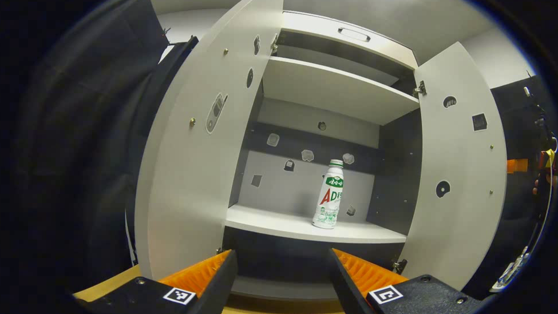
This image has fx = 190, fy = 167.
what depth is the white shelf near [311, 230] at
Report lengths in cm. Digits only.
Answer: 38.7
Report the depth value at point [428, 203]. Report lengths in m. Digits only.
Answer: 0.331
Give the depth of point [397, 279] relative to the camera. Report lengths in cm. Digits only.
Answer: 7.2
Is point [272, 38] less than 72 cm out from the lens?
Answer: Yes.
